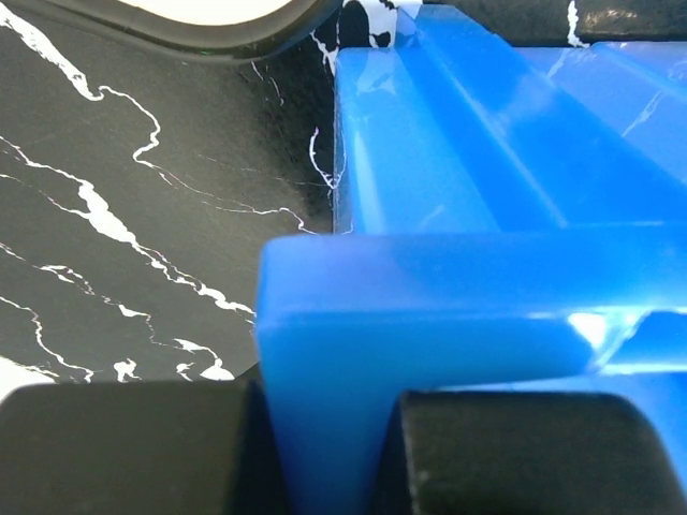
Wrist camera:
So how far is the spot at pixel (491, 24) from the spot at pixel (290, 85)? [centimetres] 6 cm
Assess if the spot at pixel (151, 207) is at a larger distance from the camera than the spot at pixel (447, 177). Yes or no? Yes
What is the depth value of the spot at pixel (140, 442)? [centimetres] 4 cm
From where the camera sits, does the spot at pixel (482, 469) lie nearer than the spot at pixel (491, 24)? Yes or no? Yes
